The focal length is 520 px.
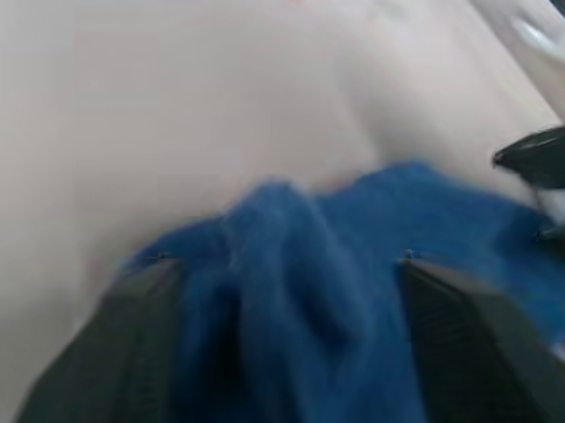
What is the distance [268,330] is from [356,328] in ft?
0.06

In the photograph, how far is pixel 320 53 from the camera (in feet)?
0.86

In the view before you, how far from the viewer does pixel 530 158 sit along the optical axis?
8.76 inches

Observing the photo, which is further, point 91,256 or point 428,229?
point 428,229

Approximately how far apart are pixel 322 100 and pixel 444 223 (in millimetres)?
76

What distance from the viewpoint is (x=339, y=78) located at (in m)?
0.26

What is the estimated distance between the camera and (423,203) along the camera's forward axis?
0.20 m

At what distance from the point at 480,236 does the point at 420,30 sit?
0.684 ft

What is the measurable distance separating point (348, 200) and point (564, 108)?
0.34 metres

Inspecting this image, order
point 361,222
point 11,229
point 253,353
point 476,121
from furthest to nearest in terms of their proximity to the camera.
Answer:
point 476,121, point 361,222, point 11,229, point 253,353

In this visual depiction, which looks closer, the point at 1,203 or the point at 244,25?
the point at 1,203

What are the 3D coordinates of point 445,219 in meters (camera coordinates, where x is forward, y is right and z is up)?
(0.204, 0.062, -0.003)

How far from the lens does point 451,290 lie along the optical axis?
83 mm

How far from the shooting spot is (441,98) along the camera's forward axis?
31.3 centimetres

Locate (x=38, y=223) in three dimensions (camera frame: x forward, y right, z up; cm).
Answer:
(12.1, -5.8, -0.3)

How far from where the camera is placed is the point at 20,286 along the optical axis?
0.11m

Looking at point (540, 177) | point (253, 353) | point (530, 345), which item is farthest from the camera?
point (540, 177)

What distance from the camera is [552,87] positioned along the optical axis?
464 mm

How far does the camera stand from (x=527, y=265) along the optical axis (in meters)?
0.21

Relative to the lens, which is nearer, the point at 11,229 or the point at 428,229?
the point at 11,229

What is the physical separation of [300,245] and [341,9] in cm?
24.2

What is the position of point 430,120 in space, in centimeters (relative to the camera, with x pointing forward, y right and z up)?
(28.6, 7.8, 4.8)

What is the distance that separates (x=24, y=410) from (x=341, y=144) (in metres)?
0.18
